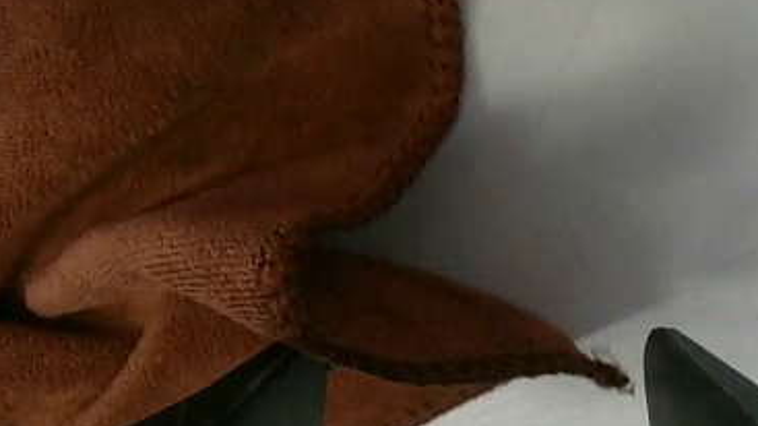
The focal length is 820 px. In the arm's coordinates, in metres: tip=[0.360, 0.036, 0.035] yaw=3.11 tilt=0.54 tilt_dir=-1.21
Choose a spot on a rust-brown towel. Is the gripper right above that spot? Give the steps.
Rust-brown towel: at (137, 73)
Spot straight below the gripper: (493, 329)
Gap right in the picture: about -0.065 m
Gap up in the picture: about 0.047 m
Picture right, in the arm's axes = (cos(yaw), sin(yaw)) = (cos(3.11), sin(3.11)) = (-1.000, 0.032)
Picture up, in the arm's axes = (-sin(yaw), cos(yaw)) = (-0.032, -1.000)
Move = gap right * picture right + gap up * picture up = -0.065 * (-1.000, 0.032) + 0.047 * (-0.032, -1.000) = (0.063, -0.049) m
New position = tip + move = (0.360, 0.036) + (0.063, -0.049) = (0.423, -0.013) m
Length of the move = sqrt(0.063^2 + (-0.049)^2) = 0.080 m
Lined up (within 0.02 m)? 0.080 >= 0.02, so no
